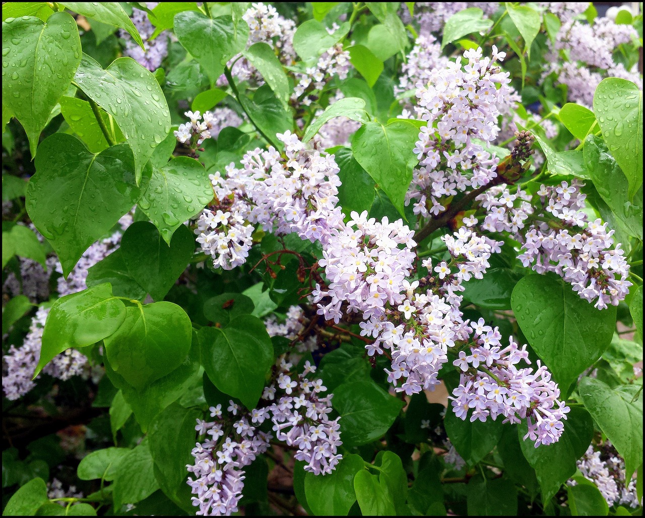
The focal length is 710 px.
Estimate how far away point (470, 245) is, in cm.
51.0
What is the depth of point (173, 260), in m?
0.539
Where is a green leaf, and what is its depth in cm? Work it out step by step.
Location: (79, 193)
Opposite edges: (53, 248), (113, 146)
Apparent size = sqrt((113 - 53)^2 + (248 - 146)^2) = 118 px
Actual size ≈ 8.0 cm
Depth = focal length * actual size / apparent size = 710 * 8.0 / 118 = 48.1 cm
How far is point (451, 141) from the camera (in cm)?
53.3
